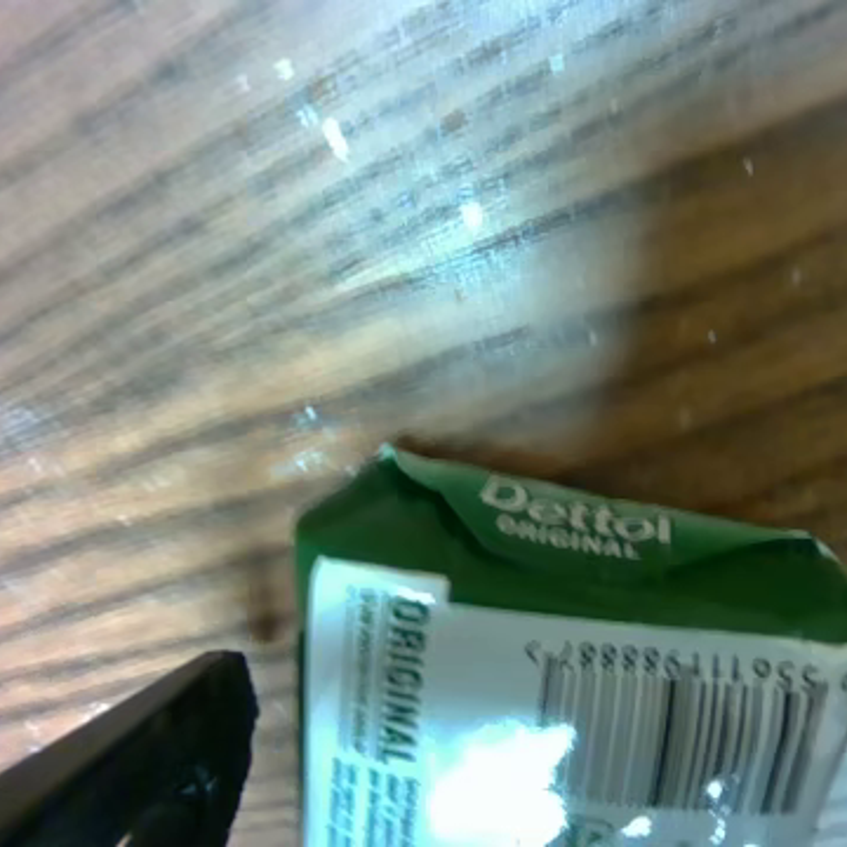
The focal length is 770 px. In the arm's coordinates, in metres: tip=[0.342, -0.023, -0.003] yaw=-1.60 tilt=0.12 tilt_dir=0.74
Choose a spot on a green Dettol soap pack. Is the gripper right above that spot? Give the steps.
Green Dettol soap pack: pixel (584, 671)
Spot straight below the gripper: (539, 700)
Error right in the picture: about 0.006 m
Error up in the picture: about 0.017 m
Picture right, in the arm's axes = (cos(yaw), sin(yaw)) = (cos(-1.60), sin(-1.60)) = (-0.029, -1.000)
Picture up, in the arm's axes = (-sin(yaw), cos(yaw)) = (1.000, -0.029)
Move = error right * picture right + error up * picture up = 0.006 * (-0.029, -1.000) + 0.017 * (1.000, -0.029) = (0.017, -0.006) m
Goal = tip + move = (0.342, -0.023) + (0.017, -0.006) = (0.359, -0.029) m
Length of the move = sqrt(0.017^2 + (-0.006)^2) = 0.018 m
Lined up (within 0.02 m)? 0.018 < 0.02, so yes
